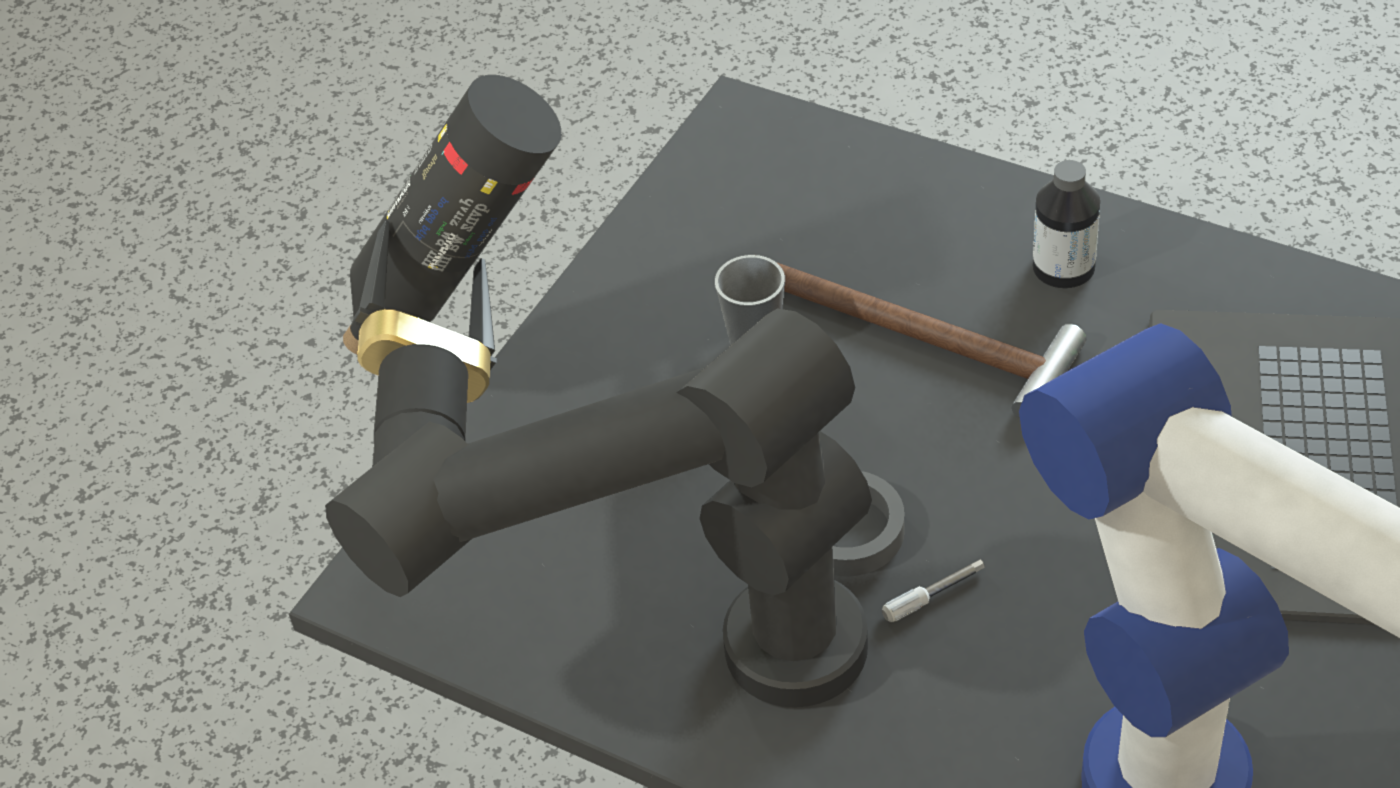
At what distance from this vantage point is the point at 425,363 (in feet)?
5.878

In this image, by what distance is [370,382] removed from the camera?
313.5cm

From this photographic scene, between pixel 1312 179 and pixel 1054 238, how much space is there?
126.4 centimetres

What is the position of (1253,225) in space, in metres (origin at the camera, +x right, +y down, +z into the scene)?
(0.798, -0.243, 3.209)

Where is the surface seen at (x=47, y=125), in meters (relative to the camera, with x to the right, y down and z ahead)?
(-1.045, -0.430, 3.566)

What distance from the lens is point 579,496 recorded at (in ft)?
5.557

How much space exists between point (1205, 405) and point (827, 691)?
1.541 ft

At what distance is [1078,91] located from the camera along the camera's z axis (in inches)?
135.07

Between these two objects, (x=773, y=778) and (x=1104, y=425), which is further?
(x=773, y=778)

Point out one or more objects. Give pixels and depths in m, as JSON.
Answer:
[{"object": "bottle", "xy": [459, 196], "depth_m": 1.865}, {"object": "hammer", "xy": [943, 332], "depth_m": 2.125}]

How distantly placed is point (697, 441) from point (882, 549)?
1.137ft

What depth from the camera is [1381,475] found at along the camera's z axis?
1984 mm

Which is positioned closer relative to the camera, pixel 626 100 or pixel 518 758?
pixel 518 758

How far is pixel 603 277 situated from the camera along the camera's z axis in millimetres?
2244

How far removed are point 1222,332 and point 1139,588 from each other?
0.575m

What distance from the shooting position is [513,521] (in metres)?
1.708

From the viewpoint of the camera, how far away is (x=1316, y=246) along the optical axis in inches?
124.84

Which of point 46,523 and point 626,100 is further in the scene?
point 626,100
